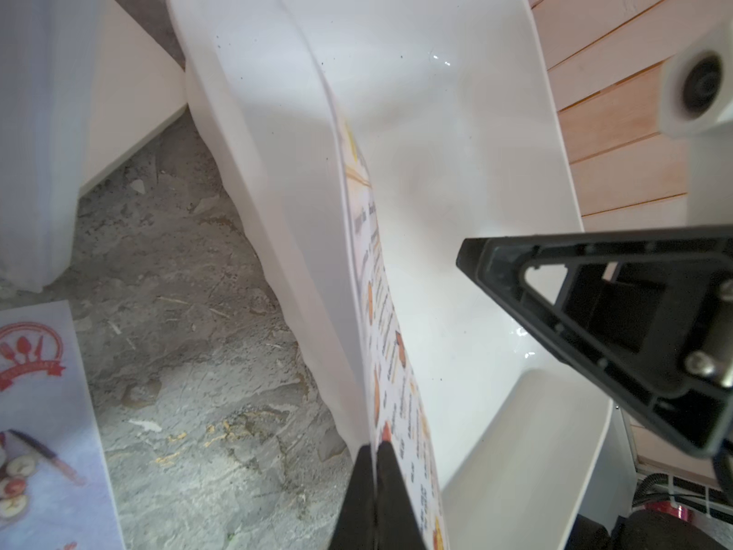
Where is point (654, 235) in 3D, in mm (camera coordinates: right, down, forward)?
(93, -12, 96)

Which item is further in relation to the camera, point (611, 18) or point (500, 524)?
point (611, 18)

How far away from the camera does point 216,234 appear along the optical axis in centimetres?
15.7

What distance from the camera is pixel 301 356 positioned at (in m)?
0.179

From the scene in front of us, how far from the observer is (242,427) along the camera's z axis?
15.8cm

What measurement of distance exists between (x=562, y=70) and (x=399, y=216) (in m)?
0.309

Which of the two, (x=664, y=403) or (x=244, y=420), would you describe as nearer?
(x=664, y=403)

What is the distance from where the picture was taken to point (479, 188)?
28.1 cm

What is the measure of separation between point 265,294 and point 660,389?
169 mm

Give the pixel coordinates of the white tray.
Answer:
(467, 214)

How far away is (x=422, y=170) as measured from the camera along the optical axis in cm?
24.1

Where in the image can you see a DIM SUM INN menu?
(385, 305)

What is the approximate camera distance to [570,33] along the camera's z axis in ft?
1.119

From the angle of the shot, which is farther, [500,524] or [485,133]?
[485,133]

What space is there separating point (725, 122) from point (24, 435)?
0.280 metres

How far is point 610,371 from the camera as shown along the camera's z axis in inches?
4.06

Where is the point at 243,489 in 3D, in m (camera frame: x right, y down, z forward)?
(-0.062, 0.102, 0.157)

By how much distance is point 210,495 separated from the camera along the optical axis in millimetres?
148

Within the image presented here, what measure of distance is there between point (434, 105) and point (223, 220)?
0.188 metres
